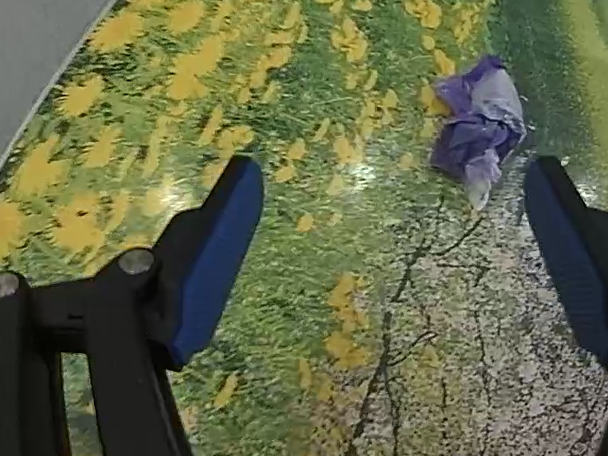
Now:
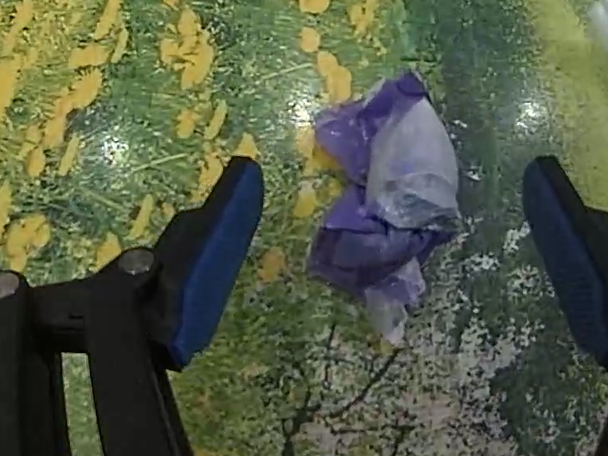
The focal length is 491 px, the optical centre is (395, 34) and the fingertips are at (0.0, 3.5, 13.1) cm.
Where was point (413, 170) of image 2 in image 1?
[499, 98]
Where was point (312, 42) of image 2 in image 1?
[430, 44]
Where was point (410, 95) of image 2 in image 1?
[495, 66]
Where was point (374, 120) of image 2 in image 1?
[472, 82]
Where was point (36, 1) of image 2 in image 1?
[233, 2]
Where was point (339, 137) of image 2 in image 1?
[451, 92]
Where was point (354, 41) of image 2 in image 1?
[456, 46]
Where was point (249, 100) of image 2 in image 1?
[391, 71]
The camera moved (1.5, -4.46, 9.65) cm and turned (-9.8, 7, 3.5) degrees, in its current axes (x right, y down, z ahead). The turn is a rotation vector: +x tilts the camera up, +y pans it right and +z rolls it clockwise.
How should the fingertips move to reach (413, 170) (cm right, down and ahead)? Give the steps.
Match in image 1: (499, 98)
Lens distortion: small
Without the rotation = (499, 98) rotated by (9.8, -7, -3.5) degrees = (438, 9)
Disparity in y = 9 - 170 = -161 px
Pixels from centre = 9 - 34 = -25 px
Depth = (focal length * move down - pixels from centre * move ahead) / disparity = (491 * (-4.46) - (-25) * 9.65) / (-161) = (-2189.86 - (-241.25)) / (-161) = -1948.61 / (-161) = 12.1 cm
Right of the camera = (x - centre x) * depth / focal length = (413 - 395) * 12.1 / 491 = 0.4 cm
Down from the camera = (y - centre y) * depth / focal length = (170 - 34) * 12.1 / 491 = 3.4 cm
Offset = (right, down, depth) - fingertips = (0.4, 3.4, 12.1) - (0.0, 3.5, 13.1) = (0.4, -0.1, -1.0) cm
Between the fingers? yes
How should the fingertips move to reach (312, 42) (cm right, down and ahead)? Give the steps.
Match in image 1: (430, 44)
Lens distortion: small
Without the rotation = (430, 44) rotated by (9.8, -7, -3.5) degrees = (368, -41)
Disparity in y = -41 - 42 = -83 px
Pixels from centre = -41 - 34 = -75 px
Depth = (focal length * move down - pixels from centre * move ahead) / disparity = (491 * (-4.46) - (-75) * 9.65) / (-83) = (-2189.86 - (-723.75)) / (-83) = -1466.11 / (-83) = 17.7 cm
Right of the camera = (x - centre x) * depth / focal length = (312 - 395) * 17.7 / 491 = -3.0 cm
Down from the camera = (y - centre y) * depth / focal length = (42 - 34) * 17.7 / 491 = 0.3 cm
Offset = (right, down, depth) - fingertips = (-3.0, 0.3, 17.7) - (0.0, 3.5, 13.1) = (-3.0, -3.2, 4.6) cm
Between the fingers? no
